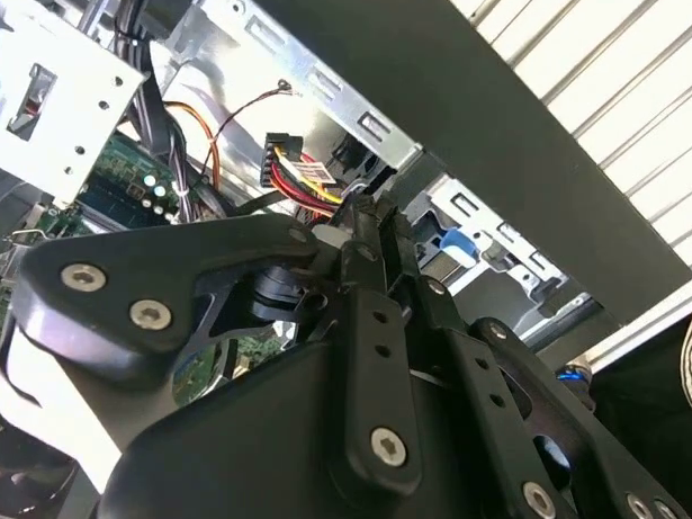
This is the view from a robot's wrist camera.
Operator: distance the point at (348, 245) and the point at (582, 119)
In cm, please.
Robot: 29.4 cm
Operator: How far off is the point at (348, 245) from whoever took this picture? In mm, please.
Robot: 119 mm
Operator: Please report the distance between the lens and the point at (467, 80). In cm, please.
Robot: 13.8 cm
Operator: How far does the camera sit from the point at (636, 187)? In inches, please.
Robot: 14.4 in
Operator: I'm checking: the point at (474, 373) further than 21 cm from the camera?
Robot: no
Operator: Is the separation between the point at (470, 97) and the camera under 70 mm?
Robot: no
